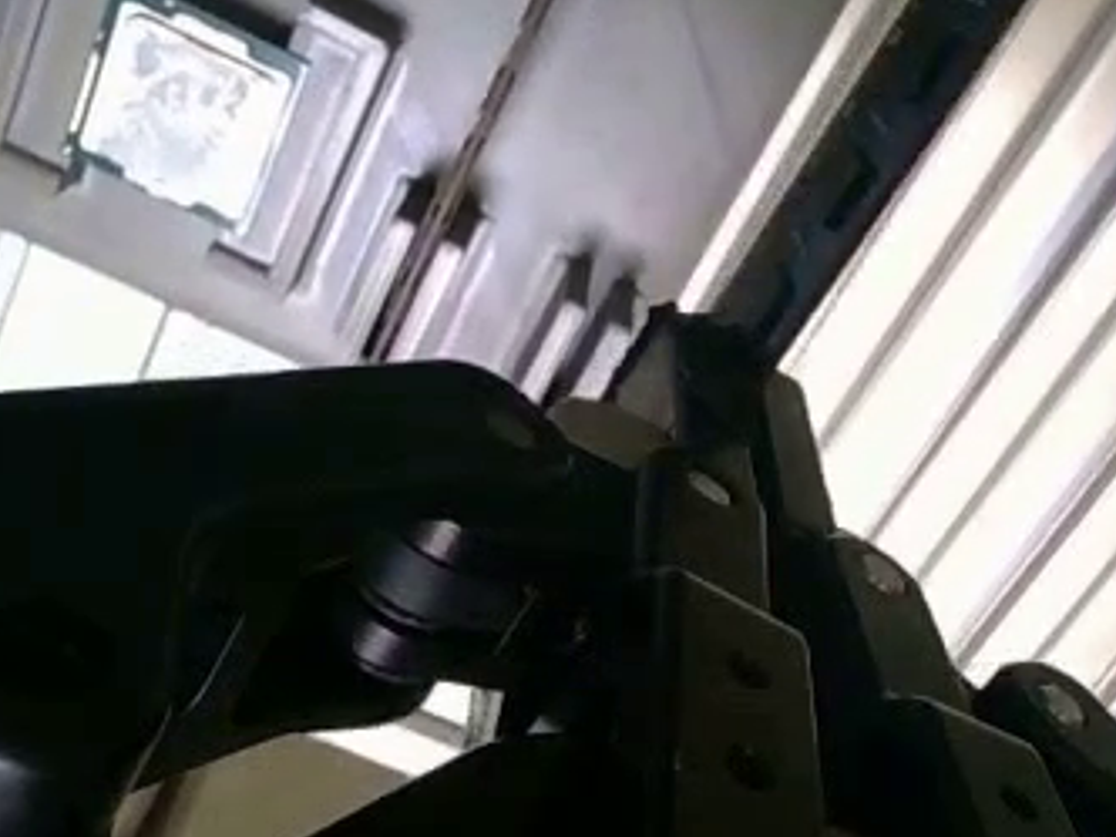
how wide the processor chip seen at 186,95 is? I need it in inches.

Around 1.4 inches across.

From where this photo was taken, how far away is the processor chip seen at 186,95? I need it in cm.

Estimated at 24.8 centimeters.

